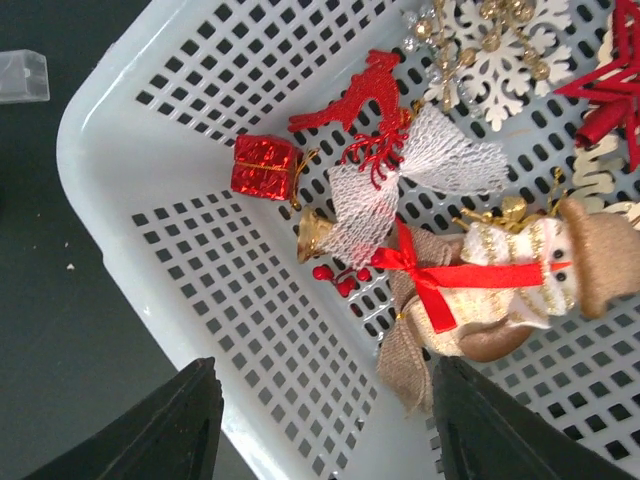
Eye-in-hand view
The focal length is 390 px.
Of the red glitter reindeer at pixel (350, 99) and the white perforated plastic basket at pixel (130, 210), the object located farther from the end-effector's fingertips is the red glitter reindeer.
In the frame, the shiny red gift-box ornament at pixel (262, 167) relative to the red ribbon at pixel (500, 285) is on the left.
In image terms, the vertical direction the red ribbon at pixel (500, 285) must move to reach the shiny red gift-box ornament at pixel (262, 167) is up.
